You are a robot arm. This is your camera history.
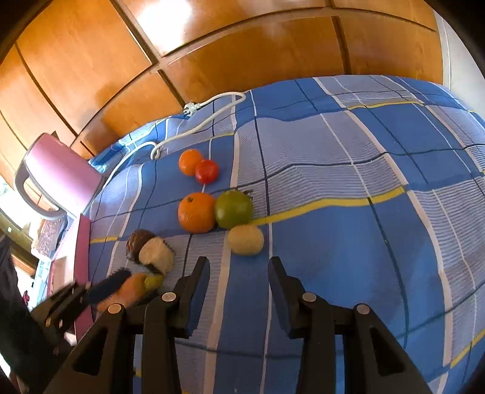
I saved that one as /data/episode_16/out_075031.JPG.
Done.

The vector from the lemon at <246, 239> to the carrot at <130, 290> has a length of 0.106 m.
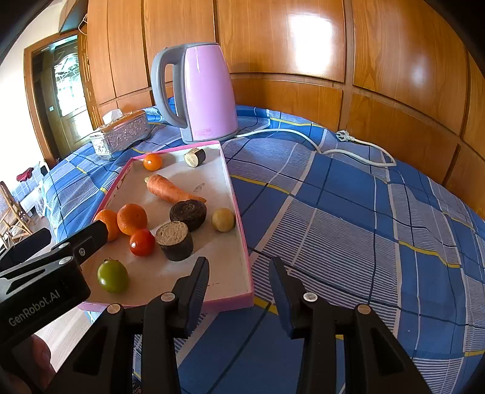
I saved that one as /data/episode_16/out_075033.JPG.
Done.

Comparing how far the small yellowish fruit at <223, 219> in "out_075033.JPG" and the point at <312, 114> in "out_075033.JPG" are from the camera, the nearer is the small yellowish fruit at <223, 219> in "out_075033.JPG".
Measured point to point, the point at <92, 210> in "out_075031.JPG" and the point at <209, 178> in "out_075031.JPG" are 0.305 m apart.
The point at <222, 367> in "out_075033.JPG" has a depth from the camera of 0.107 m.
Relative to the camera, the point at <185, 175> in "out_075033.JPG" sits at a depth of 0.304 m.
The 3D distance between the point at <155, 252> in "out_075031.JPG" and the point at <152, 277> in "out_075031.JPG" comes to 0.024 m.
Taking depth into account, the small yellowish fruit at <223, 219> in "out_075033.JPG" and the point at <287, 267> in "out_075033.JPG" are 0.082 m apart.
